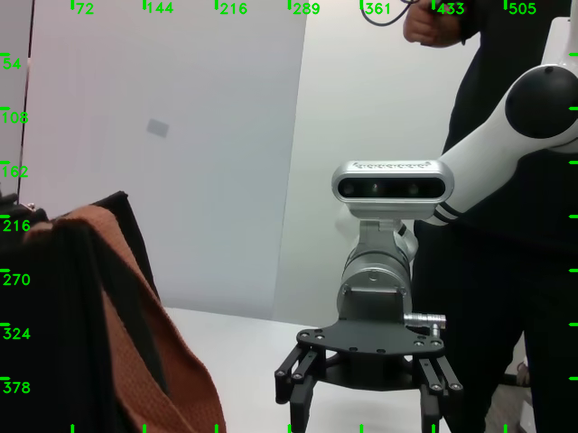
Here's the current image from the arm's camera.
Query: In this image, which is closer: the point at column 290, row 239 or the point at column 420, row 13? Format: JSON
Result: {"value": "point at column 420, row 13"}
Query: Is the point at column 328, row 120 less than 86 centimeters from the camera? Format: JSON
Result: {"value": false}
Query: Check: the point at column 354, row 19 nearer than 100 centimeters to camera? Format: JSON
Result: {"value": false}
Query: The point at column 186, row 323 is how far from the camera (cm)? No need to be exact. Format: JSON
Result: {"value_cm": 79}
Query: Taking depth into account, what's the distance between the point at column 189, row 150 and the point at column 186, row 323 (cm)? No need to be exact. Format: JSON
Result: {"value_cm": 26}
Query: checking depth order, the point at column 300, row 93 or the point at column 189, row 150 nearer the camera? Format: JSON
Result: {"value": "point at column 189, row 150"}
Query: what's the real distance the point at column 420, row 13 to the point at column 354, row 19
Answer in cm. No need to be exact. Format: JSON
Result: {"value_cm": 97}
